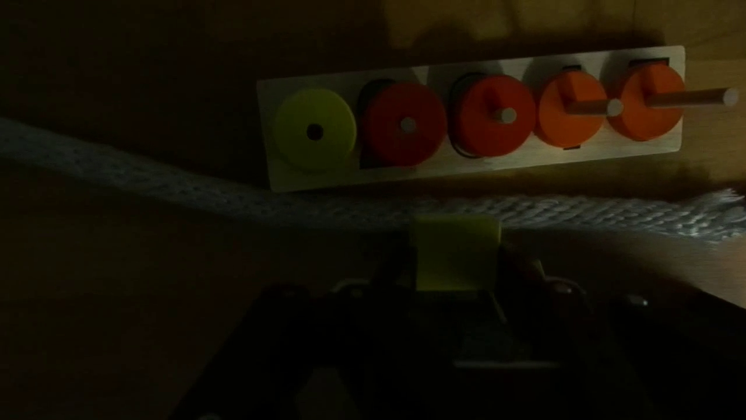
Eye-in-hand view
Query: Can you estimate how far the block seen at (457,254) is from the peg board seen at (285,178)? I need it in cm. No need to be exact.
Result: ~9 cm
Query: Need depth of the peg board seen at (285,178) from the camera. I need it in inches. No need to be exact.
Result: ~8 in
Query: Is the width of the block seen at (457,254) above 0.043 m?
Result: No
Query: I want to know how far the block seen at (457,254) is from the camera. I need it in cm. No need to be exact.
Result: ~16 cm
